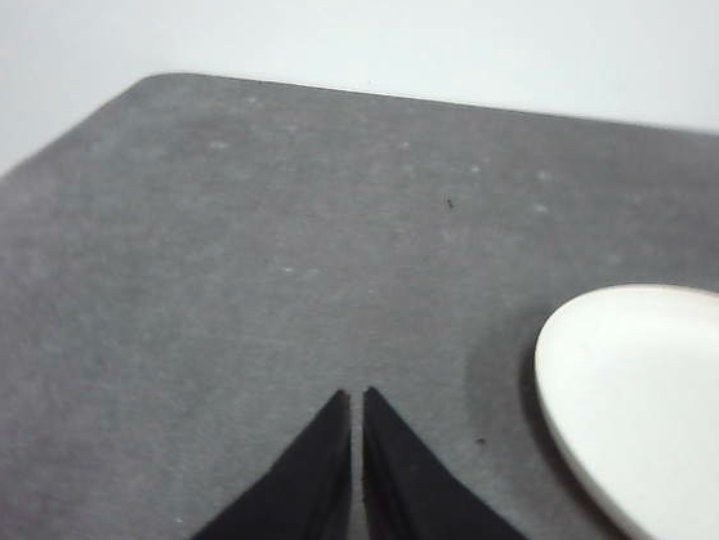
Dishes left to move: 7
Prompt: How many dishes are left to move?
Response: There are 7 dishes left to move.

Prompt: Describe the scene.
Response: A white dish sits at the right edge of a mostly empty dark grey surface, partly cut off by the frame. The dark tips of a gripper show at the bottom, and the background beyond the surface is pale and plain.

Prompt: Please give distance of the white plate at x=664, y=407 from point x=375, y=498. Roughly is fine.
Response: Straight line: 0.26 m.

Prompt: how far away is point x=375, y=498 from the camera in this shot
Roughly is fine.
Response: Depth: 0.10 m.

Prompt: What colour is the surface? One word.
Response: Grey

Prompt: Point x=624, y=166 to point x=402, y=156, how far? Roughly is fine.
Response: About 0.23 m.

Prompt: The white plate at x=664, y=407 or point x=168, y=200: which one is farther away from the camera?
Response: Point x=168, y=200 is farther.

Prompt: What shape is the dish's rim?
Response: Round, with a curved edge

